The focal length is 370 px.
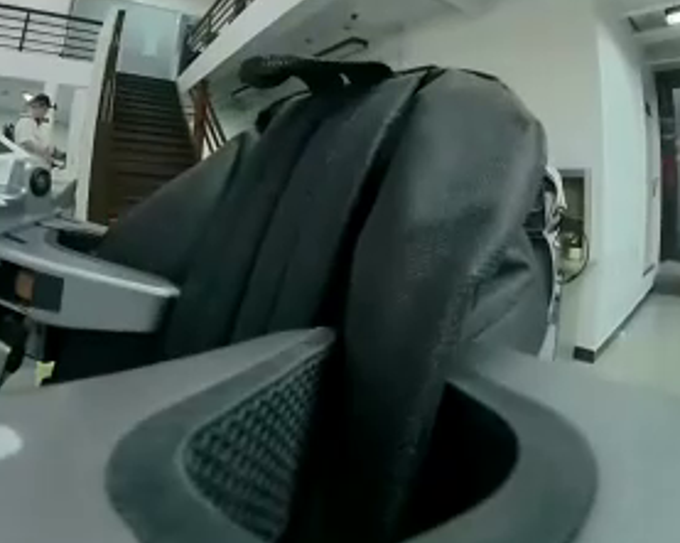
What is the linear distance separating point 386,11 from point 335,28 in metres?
0.68

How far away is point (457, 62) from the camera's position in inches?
102.59

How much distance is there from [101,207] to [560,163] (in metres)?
3.58

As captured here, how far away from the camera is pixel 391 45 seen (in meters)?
3.17

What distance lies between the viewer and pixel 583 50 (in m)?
1.80

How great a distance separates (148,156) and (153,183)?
1.768 feet

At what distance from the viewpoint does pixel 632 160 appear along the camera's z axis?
7.610 ft

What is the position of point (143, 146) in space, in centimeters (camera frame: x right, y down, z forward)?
(-257.4, -146.8, 431.2)

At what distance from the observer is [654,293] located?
3404 millimetres

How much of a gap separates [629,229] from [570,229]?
0.83m

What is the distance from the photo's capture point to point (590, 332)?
2.23 metres

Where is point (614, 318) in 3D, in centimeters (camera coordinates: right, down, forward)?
(202.0, 47.6, 248.1)

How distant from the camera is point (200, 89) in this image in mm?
4598

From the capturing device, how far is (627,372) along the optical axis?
6.977 feet

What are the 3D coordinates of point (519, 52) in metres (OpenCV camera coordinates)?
(1.314, -1.499, 2.150)

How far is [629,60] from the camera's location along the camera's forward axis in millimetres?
2224
